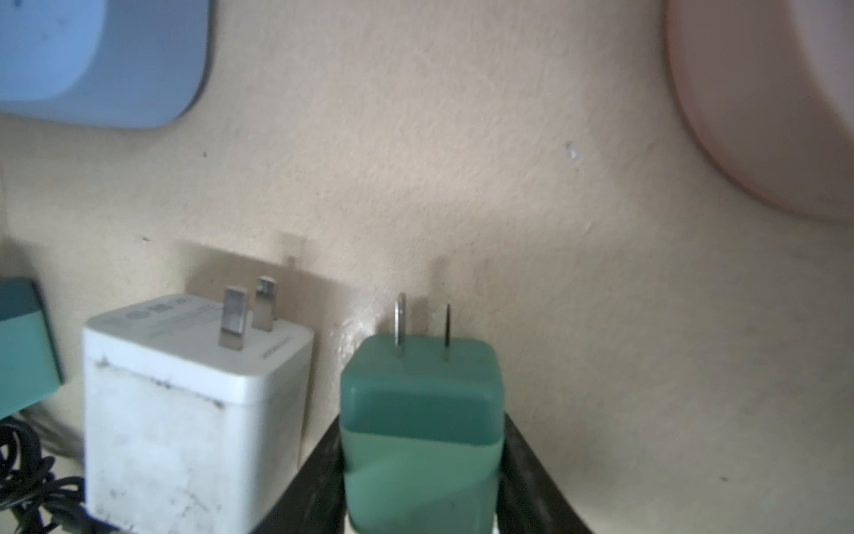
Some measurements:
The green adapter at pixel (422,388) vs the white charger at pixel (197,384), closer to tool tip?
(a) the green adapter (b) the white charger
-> (a)
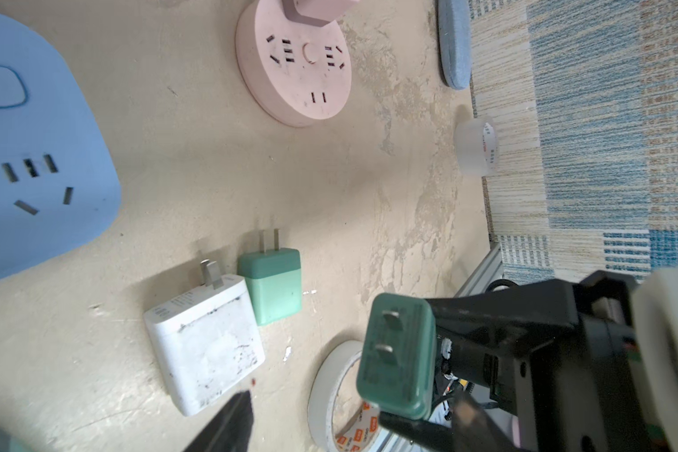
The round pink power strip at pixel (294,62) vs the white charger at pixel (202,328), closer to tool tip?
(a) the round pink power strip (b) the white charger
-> (b)
